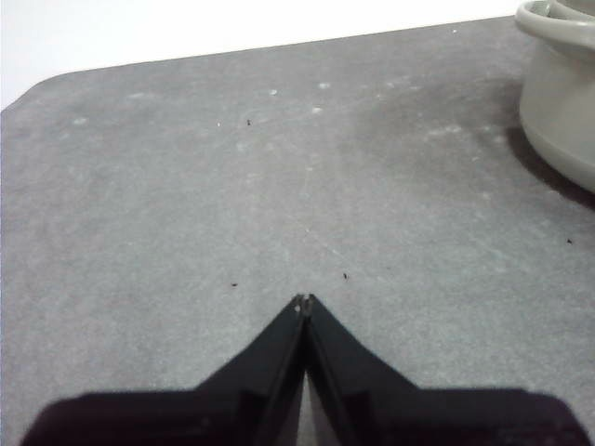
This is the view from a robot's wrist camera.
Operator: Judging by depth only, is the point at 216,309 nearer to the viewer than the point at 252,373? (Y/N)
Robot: N
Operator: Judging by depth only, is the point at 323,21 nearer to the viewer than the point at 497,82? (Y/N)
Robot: N
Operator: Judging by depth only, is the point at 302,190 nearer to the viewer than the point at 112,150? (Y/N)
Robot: Y
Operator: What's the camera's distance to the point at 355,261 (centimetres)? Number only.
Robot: 27.4
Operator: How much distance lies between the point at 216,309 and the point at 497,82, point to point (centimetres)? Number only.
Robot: 40.7
